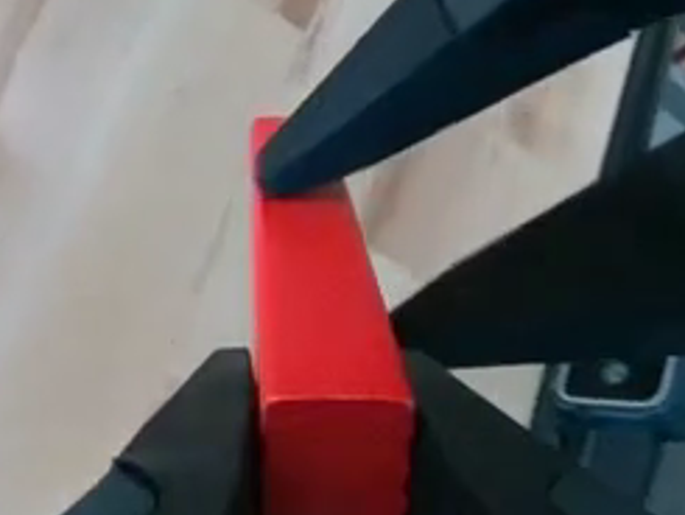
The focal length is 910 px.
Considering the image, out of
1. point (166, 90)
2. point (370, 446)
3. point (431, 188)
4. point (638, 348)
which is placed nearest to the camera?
point (370, 446)

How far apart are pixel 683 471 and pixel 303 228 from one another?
26.7cm

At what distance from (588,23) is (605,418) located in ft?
0.765

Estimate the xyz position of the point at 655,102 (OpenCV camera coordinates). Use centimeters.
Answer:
(13.4, -6.7, 40.8)

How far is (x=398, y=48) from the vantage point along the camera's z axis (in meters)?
0.122

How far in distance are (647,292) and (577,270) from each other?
1.1cm

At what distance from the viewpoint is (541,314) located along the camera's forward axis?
5.51 inches

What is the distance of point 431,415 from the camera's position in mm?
89

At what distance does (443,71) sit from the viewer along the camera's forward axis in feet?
0.384

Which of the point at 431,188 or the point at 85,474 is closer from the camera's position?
the point at 85,474

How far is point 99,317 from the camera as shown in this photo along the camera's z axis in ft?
0.857

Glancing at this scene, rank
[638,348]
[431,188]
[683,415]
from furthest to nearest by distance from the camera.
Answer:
1. [431,188]
2. [683,415]
3. [638,348]

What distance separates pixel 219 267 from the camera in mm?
285

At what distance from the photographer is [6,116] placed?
254 mm

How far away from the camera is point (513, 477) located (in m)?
0.077

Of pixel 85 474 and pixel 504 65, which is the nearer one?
pixel 504 65

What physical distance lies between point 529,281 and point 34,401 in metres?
0.158

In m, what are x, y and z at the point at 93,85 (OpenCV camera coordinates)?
(-0.076, -0.053, 0.270)

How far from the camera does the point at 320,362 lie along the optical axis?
0.288 ft

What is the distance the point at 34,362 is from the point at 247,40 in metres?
0.128

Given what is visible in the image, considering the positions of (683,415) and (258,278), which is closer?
(258,278)

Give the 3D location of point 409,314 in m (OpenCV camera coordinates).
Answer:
(0.010, 0.009, 0.150)

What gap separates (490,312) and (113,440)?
0.152 m
